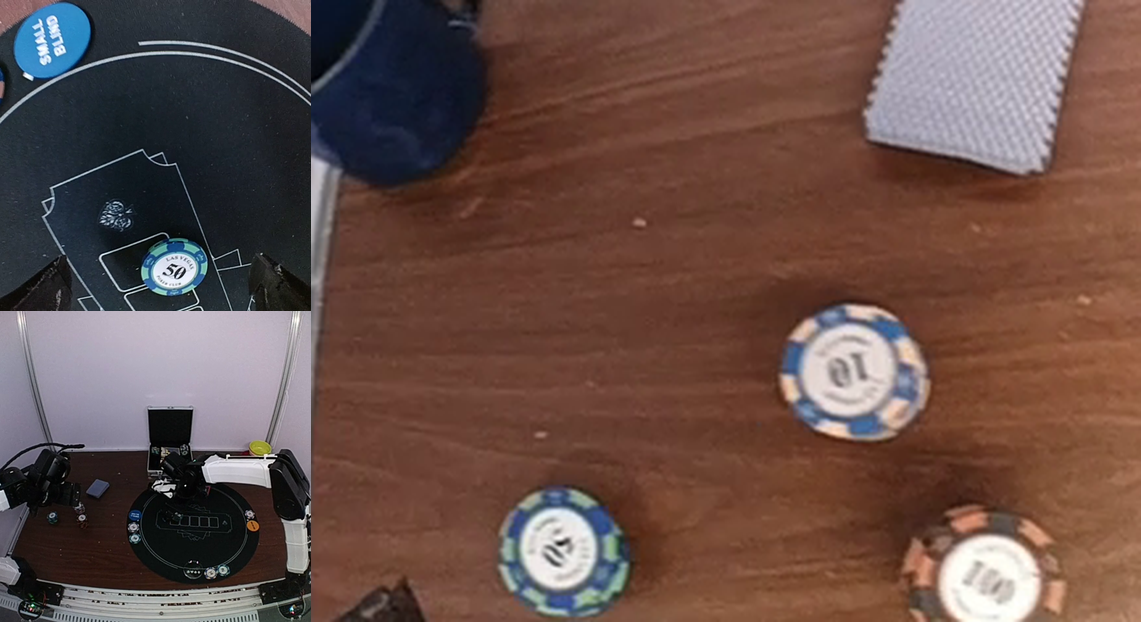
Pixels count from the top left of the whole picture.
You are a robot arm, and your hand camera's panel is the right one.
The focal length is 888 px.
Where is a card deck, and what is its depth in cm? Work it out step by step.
Position in the image: (975, 51)
Edge pixels: (887, 33), (1067, 72)
Apparent size = sqrt((1067 - 887)**2 + (72 - 33)**2) = 184 px
Actual size ~ 6.5 cm
Depth = focal length * actual size / apparent size = 888 * 6.5 / 184 = 31.4 cm
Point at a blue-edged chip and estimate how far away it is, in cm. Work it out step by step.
Position in the image: (850, 373)
Edge pixels: (778, 373), (929, 373)
Apparent size = 929 - 778 = 151 px
Actual size ~ 4.6 cm
Depth = focal length * actual size / apparent size = 888 * 4.6 / 151 = 27.1 cm
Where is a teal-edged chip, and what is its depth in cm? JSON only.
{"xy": [560, 549], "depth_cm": 26.1}
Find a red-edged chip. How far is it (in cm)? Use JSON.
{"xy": [981, 580], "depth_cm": 21.7}
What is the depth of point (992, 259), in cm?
29.3
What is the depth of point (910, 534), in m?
0.264
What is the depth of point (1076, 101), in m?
0.307
